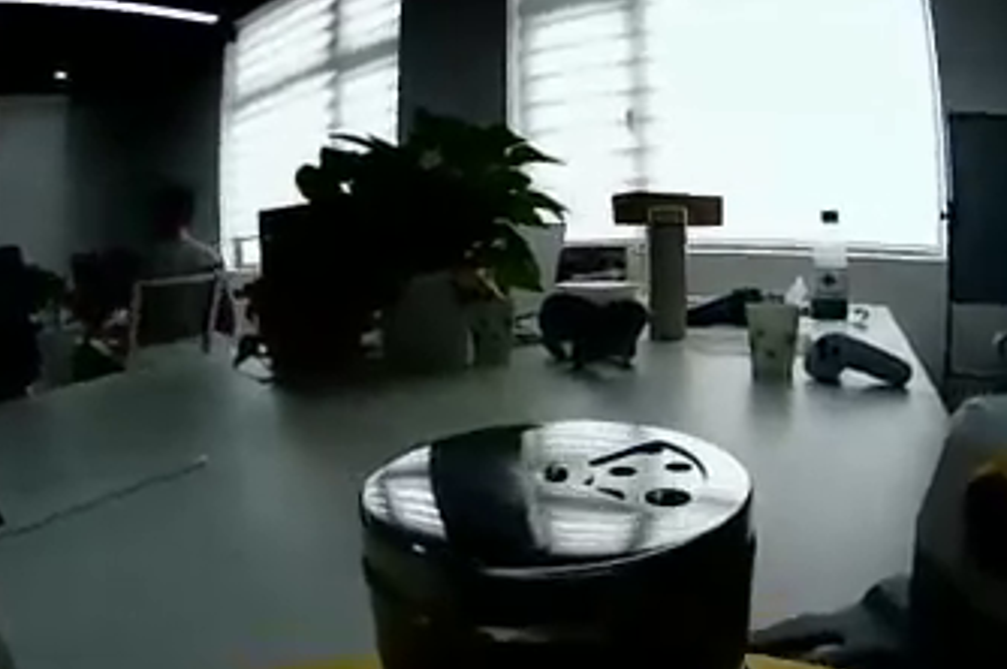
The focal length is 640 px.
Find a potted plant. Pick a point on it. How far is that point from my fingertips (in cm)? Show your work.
Where the fingertips would meet: at (561, 629), depth ≈ 12.4 cm
Potted plant: at (441, 200), depth ≈ 82.8 cm
Ahead = object depth - fingertip depth = 82.8 - 12.4 = 70.4 cm
Right of the fingertips ≈ -17.8 cm
Down from the fingertips ≈ -30.1 cm
Straight-line distance = √(ahead² + right² + down²) = √(70.4² + (-17.8)² + (-30.1)²) = 78.6 cm
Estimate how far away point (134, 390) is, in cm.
76.0
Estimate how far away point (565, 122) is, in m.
2.503
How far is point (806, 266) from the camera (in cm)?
214.1
